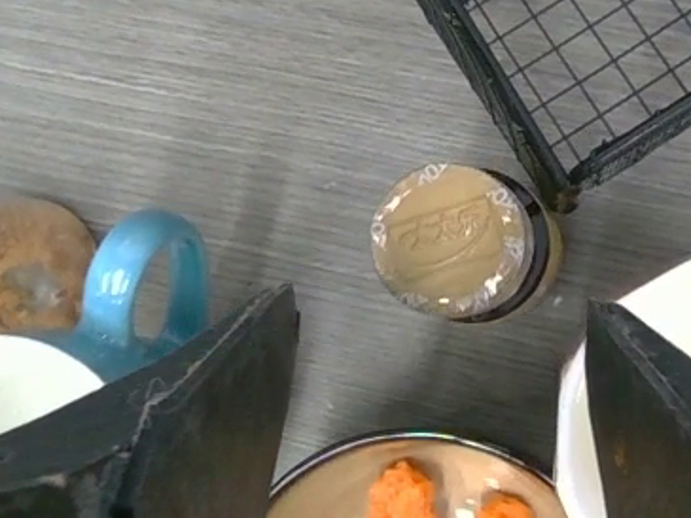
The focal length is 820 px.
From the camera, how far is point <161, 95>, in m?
0.325
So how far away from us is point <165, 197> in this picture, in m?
0.324
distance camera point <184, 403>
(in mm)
95
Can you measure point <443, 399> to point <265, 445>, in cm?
17.6
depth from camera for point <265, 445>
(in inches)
5.0
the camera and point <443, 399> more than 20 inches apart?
No
